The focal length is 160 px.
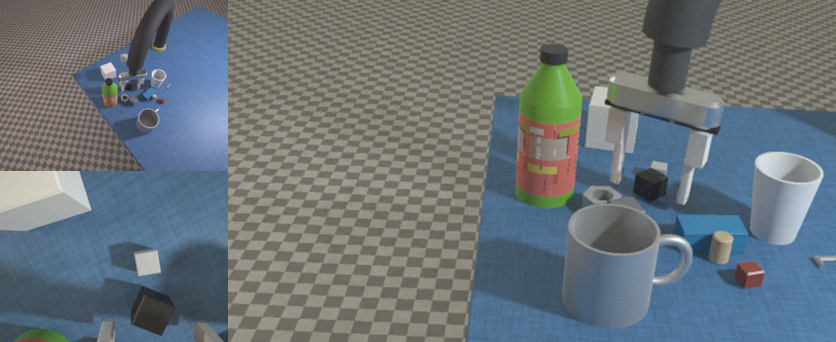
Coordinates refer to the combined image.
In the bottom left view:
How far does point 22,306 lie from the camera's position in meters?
0.166

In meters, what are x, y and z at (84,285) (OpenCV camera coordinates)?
(-0.028, 0.028, 0.157)

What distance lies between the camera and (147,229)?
145 mm

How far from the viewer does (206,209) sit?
137 mm

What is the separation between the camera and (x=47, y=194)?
87 millimetres

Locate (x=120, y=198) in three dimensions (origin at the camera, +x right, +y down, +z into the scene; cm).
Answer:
(0.6, -5.0, 14.4)

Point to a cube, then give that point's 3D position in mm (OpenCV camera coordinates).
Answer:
(152, 311), at (30, 43, 125)

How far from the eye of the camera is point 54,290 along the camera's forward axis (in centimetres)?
16.1

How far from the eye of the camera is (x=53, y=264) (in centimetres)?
15.8

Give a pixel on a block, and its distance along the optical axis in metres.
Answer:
[147, 261], 0.129 metres

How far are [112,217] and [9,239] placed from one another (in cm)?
9.7

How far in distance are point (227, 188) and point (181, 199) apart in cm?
4.0

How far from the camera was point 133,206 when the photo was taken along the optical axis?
143 millimetres

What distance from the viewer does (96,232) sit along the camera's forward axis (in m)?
0.150

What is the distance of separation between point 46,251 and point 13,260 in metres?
0.034
